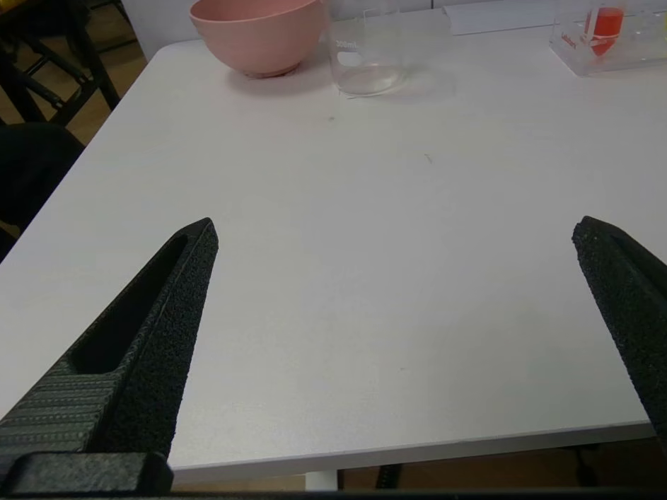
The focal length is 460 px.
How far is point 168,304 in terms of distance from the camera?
93 millimetres

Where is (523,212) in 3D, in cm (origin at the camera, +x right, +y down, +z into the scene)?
(13.0, -2.6, 30.3)

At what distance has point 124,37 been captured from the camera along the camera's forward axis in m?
3.10

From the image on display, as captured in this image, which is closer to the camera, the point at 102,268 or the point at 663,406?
the point at 663,406

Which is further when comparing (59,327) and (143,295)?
(59,327)

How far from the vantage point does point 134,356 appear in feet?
0.26

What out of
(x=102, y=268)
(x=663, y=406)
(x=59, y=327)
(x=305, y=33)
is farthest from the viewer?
(x=305, y=33)

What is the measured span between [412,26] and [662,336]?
54.8cm

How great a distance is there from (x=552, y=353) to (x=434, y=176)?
6.40 inches

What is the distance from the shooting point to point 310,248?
31.2 cm

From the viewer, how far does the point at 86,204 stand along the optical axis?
386 mm

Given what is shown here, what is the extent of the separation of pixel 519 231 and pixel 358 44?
0.28 metres

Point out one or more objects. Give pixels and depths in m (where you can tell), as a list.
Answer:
- red tube (602, 26): 0.406 m
- beaker (368, 54)

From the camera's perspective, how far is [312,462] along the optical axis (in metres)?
0.22

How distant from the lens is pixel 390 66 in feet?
1.51

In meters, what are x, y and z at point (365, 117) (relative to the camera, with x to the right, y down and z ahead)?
(0.030, -0.121, 0.416)

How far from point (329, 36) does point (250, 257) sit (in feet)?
0.91

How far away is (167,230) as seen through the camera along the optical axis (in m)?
0.35
